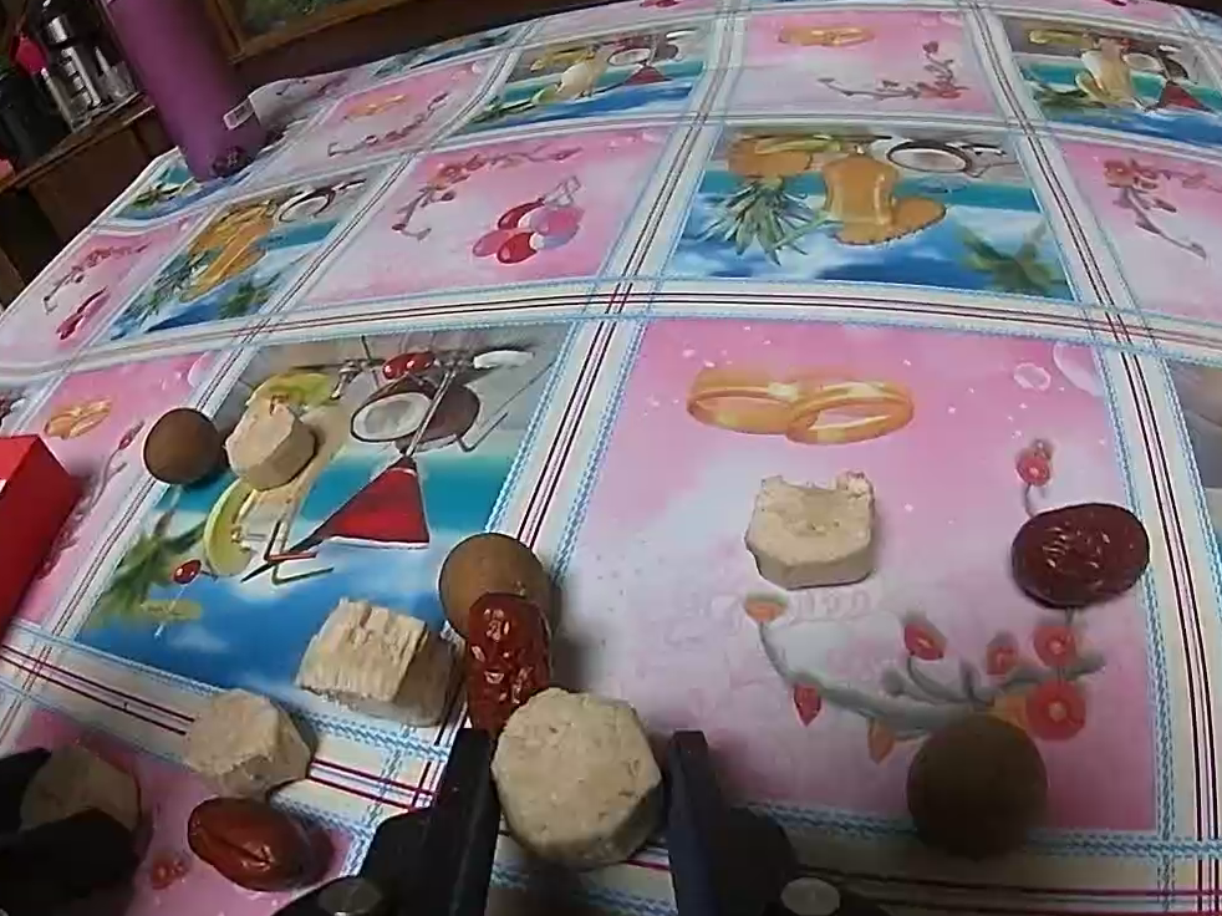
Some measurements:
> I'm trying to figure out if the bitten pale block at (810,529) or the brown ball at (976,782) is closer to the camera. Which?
The brown ball.
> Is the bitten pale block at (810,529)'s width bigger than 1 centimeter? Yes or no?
Yes.
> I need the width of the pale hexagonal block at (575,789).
2.5 centimeters.
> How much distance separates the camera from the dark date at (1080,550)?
11.7 centimeters.
